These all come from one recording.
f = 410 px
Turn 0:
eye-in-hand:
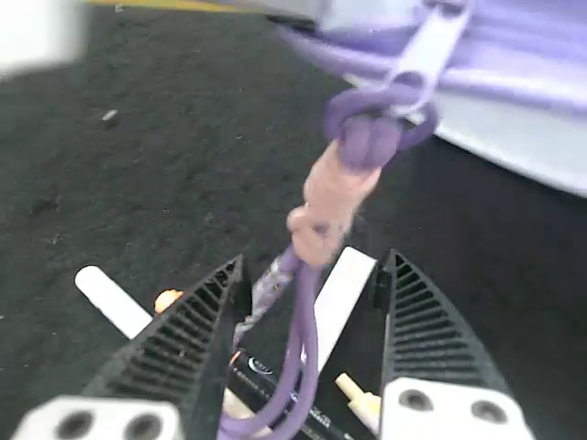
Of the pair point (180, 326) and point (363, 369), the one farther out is point (363, 369).
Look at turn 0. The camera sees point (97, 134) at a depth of 0.301 m.
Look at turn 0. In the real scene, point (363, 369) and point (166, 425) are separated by 0.134 m, point to point.
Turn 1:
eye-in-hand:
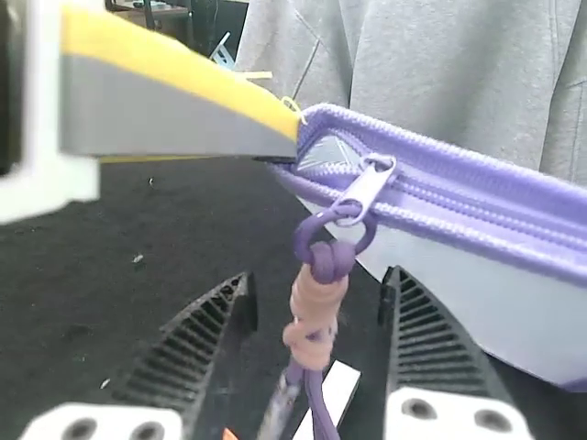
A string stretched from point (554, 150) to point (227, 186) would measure 0.466 m.
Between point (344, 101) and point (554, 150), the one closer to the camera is point (554, 150).
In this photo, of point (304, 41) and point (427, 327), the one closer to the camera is point (427, 327).
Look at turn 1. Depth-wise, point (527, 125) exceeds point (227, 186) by 0.126 m.
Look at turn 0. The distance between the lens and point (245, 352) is 0.192 m.
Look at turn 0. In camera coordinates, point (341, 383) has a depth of 0.183 m.
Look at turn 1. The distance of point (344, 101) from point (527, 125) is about 0.334 m.
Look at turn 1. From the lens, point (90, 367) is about 0.262 m away.
